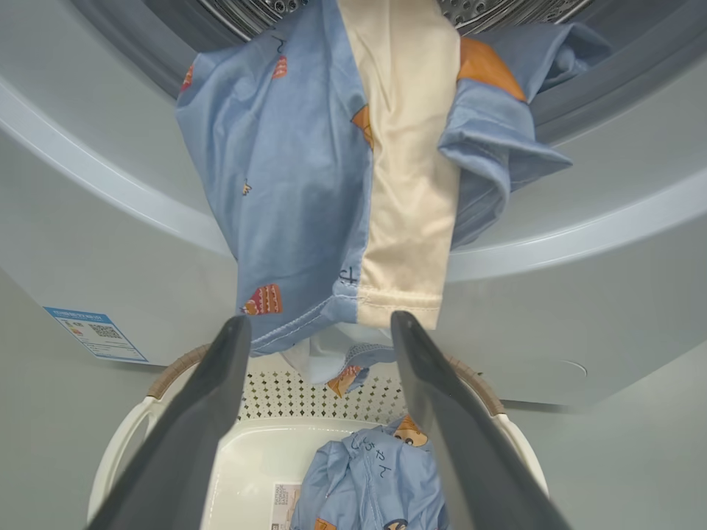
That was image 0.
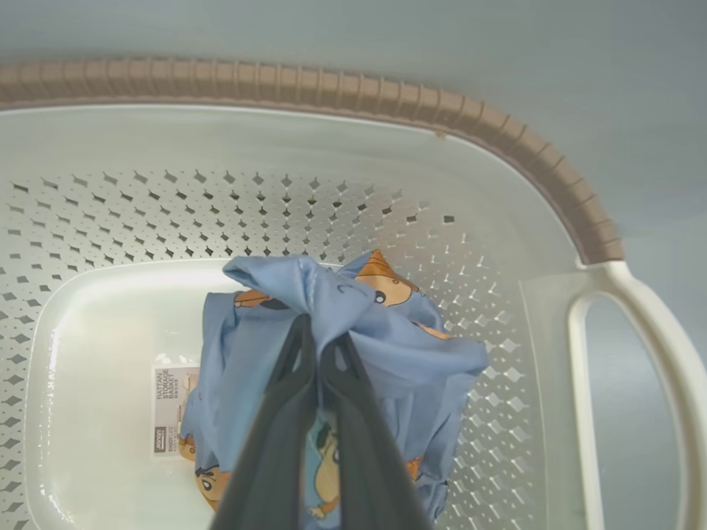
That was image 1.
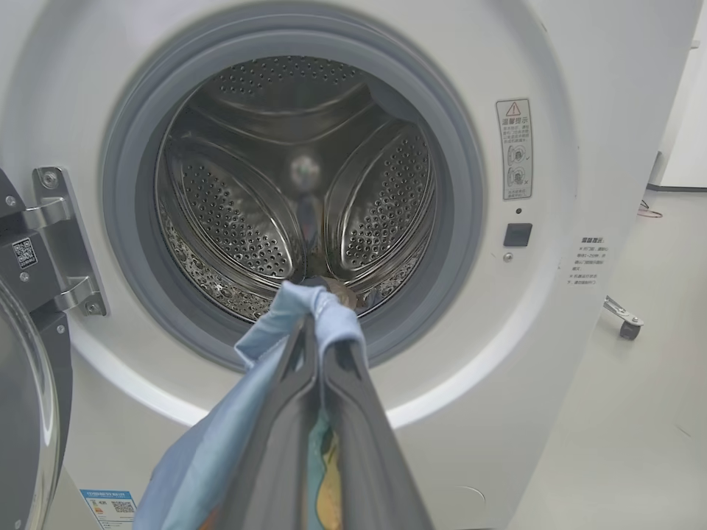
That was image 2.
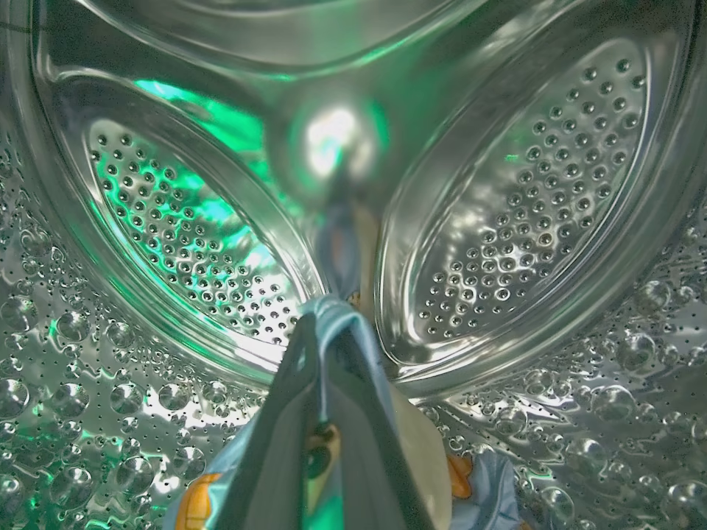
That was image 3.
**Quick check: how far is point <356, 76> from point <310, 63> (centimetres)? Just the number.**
2.7

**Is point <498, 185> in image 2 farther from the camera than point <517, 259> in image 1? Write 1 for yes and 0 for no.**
1

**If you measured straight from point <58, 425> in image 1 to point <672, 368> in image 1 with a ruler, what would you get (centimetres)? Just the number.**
27.6

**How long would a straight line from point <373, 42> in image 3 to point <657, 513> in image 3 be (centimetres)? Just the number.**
27.2

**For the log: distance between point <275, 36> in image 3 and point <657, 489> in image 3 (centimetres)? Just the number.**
29.9

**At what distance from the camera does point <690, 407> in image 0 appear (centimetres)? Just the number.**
53.0

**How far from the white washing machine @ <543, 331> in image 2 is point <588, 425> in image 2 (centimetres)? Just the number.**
60.8

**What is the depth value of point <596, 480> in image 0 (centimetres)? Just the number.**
43.8

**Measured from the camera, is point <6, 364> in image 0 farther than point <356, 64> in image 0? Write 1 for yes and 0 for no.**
1

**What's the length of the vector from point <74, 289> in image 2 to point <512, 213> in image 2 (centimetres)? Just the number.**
38.9

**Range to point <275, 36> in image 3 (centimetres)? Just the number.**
20.0

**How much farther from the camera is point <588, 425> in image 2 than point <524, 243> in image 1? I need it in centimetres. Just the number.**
66.9

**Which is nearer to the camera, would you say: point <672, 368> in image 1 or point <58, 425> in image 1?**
point <672, 368> in image 1

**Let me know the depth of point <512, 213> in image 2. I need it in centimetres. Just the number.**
33.7

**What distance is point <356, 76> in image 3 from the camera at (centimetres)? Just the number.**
21.2

